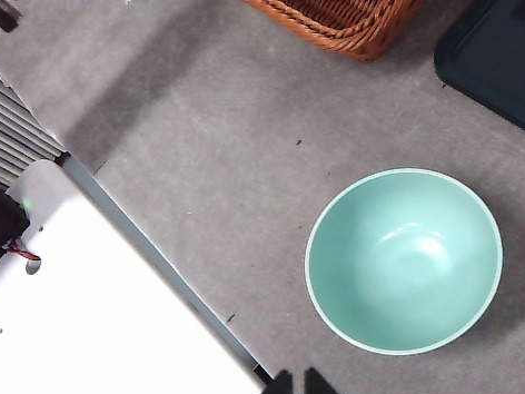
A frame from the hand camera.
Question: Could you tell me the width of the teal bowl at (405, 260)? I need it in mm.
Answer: 123 mm

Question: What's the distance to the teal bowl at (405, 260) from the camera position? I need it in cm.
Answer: Looks like 36.1 cm.

